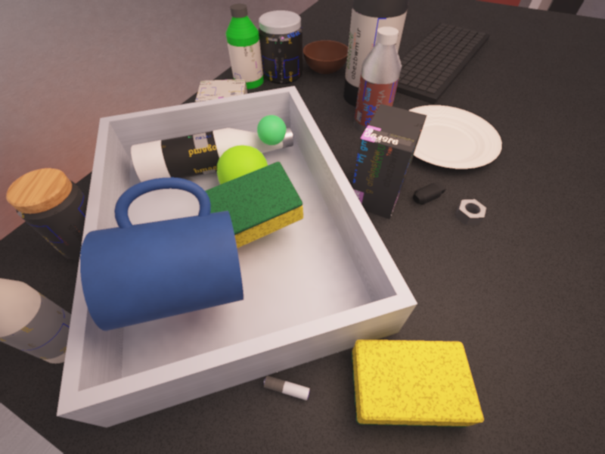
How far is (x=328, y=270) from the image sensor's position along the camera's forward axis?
1.289 feet

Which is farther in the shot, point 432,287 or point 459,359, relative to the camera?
point 432,287

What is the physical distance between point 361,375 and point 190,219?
205 mm

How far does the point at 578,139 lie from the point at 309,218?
503 millimetres

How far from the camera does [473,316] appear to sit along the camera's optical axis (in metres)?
0.36

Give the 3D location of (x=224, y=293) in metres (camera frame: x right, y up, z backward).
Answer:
(-0.065, -0.055, -0.265)

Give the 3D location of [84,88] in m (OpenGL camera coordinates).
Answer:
(-1.330, 0.846, -1.937)

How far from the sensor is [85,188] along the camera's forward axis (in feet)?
1.60

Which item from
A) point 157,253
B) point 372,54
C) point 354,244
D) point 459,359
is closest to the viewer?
point 157,253

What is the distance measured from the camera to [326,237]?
0.42 metres

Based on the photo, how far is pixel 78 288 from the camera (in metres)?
0.30

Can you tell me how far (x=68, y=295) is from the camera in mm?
378

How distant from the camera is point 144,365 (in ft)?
1.07

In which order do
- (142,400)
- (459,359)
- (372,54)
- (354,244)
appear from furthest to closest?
(372,54) → (354,244) → (459,359) → (142,400)

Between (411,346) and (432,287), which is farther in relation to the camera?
(432,287)

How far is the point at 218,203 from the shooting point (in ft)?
1.17

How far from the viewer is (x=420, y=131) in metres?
0.38

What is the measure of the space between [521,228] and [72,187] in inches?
22.37

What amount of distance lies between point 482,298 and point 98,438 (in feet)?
1.38

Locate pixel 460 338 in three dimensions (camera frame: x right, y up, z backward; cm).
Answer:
(17.1, -12.1, -34.4)

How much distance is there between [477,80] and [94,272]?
0.77 m

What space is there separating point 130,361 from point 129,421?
0.181 ft

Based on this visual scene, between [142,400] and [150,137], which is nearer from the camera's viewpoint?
[142,400]
